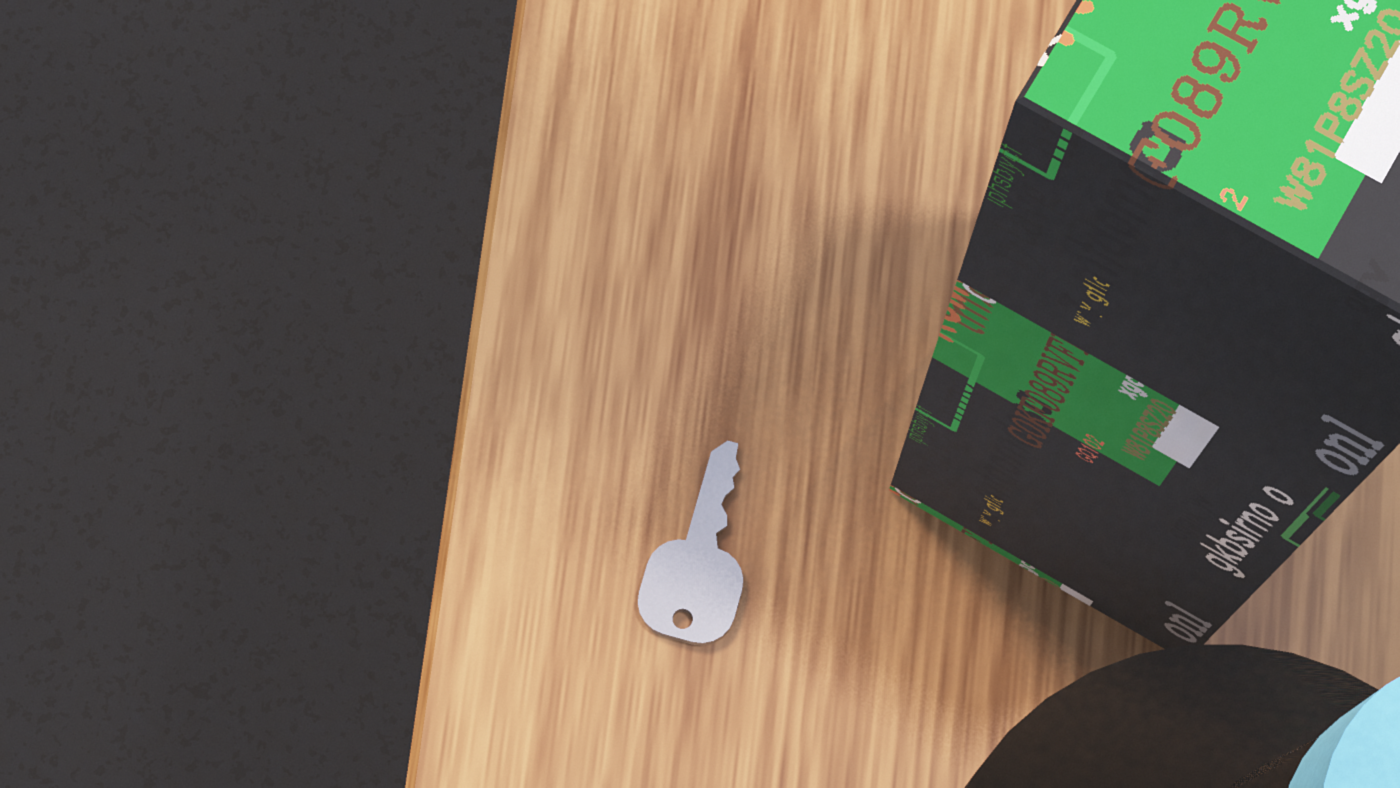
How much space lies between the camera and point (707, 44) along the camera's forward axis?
1.916 ft

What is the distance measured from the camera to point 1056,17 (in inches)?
23.10

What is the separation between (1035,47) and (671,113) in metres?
0.08

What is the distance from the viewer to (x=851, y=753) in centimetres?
54.4

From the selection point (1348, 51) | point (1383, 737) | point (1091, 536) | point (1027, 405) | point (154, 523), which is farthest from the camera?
point (154, 523)

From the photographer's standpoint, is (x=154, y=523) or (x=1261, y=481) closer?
(x=1261, y=481)

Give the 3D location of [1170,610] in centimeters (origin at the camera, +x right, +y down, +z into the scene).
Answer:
(8.7, 4.0, 52.5)

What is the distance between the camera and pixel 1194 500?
461 mm

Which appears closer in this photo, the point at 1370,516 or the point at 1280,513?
the point at 1280,513

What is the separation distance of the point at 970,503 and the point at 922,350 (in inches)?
1.73

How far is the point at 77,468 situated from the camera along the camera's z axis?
3.983 ft

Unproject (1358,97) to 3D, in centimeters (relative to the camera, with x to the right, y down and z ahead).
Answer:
(8.4, -3.8, 36.1)

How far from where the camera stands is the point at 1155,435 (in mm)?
444

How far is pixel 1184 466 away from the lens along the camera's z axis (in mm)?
449

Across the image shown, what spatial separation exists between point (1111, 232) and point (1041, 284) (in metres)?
0.03

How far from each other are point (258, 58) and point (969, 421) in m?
0.83

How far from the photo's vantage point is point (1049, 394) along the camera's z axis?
1.491 feet
